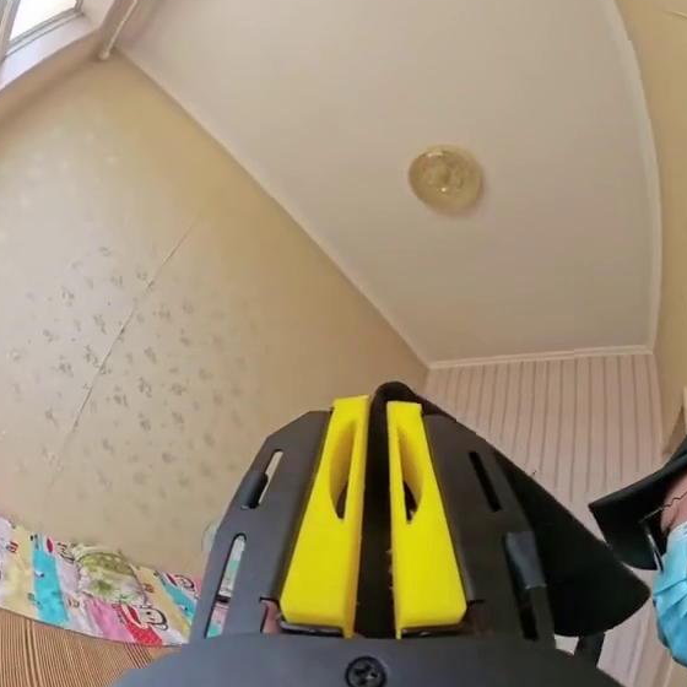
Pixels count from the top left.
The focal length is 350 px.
The camera is separated from point (459, 670) by 4 cm.
Looking at point (313, 663) and point (507, 447), the camera sits closer to point (313, 663).
Point (268, 528) and point (227, 493) are 211 cm apart.
